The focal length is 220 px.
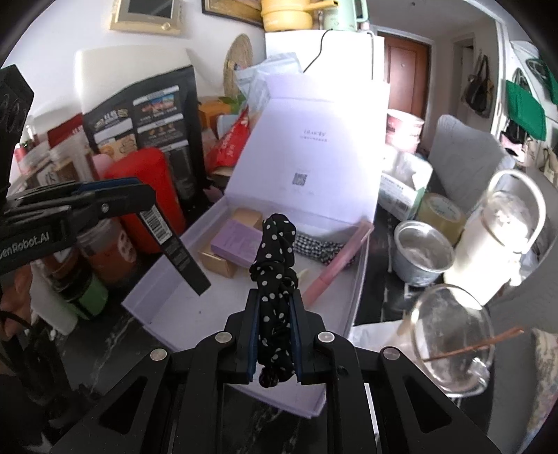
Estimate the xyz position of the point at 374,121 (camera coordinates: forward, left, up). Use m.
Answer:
(0.284, -0.163, 0.189)

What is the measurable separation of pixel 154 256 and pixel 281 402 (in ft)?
0.931

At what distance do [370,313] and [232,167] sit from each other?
30.4cm

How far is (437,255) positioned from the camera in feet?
0.815

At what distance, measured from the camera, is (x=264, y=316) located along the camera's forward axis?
10.2 centimetres

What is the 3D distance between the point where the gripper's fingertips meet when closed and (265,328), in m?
0.032

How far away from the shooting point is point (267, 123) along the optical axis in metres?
0.337

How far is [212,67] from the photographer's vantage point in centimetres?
54.1

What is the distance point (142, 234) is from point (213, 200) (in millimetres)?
163

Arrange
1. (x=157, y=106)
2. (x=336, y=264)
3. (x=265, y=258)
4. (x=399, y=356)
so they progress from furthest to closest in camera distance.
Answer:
(x=157, y=106) > (x=336, y=264) > (x=265, y=258) > (x=399, y=356)

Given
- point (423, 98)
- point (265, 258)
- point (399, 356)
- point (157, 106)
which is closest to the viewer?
point (399, 356)

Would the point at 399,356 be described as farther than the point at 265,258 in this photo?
No

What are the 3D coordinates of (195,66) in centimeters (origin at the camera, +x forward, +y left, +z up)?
(46.8, 24.1, 52.3)

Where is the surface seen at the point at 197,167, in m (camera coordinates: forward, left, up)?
(0.362, 0.141, 0.129)

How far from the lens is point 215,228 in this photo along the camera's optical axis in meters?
0.317

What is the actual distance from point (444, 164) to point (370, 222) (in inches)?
21.75

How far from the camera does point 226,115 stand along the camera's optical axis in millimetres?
486

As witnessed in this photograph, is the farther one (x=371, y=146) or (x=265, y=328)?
(x=371, y=146)

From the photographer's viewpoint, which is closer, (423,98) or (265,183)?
(265,183)

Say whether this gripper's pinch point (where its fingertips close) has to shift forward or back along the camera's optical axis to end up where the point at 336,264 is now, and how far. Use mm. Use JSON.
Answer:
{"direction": "forward", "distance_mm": 106}

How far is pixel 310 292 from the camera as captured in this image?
23.2cm

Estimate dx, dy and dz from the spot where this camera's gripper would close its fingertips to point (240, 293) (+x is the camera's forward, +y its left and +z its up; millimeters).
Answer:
(128, 44, -32)

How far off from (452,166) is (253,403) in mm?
747

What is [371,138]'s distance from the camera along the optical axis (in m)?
0.279

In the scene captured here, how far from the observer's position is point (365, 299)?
245 mm

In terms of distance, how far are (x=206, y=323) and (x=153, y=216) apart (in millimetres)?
147

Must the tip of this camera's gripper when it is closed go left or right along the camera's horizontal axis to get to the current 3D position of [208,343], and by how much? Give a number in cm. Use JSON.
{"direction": "left", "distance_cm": 2.6}
